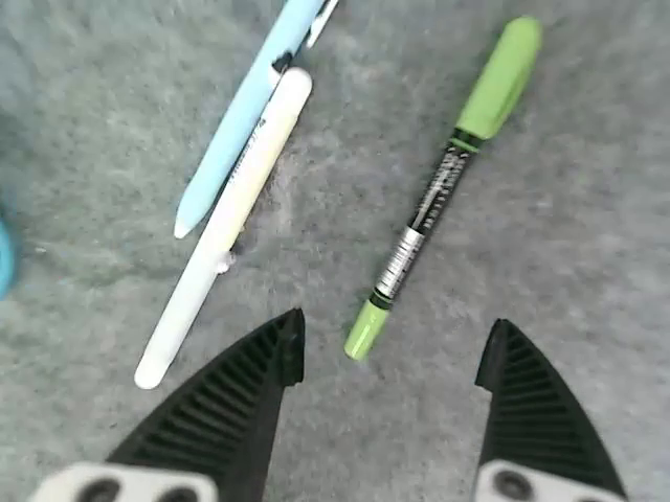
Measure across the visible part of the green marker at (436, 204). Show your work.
True size ~ 14.3 cm
Edge pixels: (355, 358), (534, 20)
Size in pixels = sqrt((534 - 355)**2 + (358 - 20)**2) = 382 px
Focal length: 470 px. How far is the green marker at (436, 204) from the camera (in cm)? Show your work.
Distance from the camera = focal length * true size / size in pixels = 470 * 14.3 / 382 = 17.6 cm
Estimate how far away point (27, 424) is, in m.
0.219
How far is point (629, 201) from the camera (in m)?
0.189
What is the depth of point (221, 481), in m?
0.078
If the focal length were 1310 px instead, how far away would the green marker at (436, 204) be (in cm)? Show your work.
Distance from the camera = focal length * true size / size in pixels = 1310 * 14.3 / 382 = 49.0 cm
